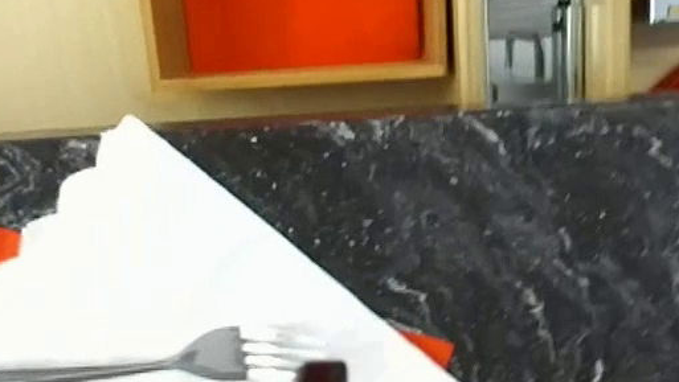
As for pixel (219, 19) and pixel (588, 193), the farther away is pixel (219, 19).
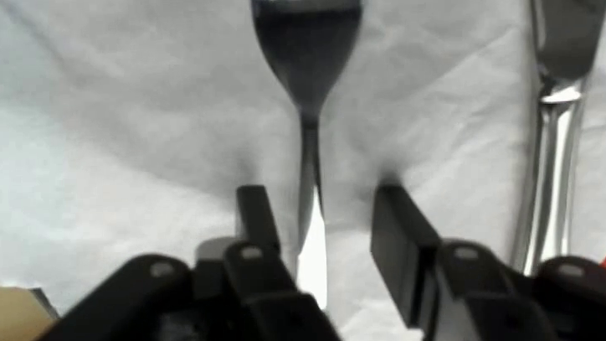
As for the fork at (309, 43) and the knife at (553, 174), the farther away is the knife.
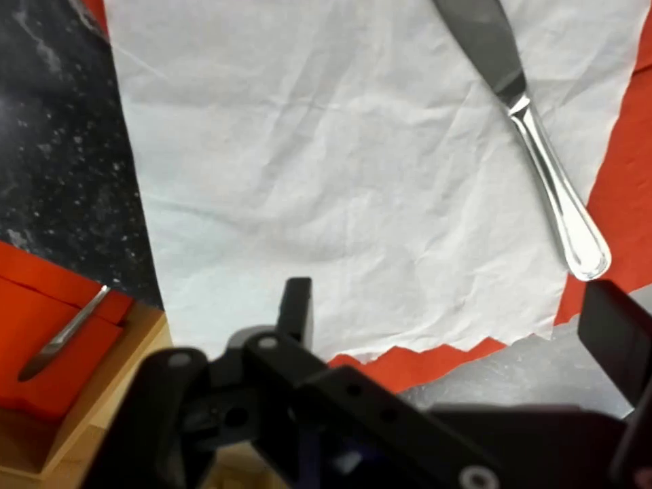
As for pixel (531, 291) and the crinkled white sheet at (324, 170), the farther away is pixel (531, 291).
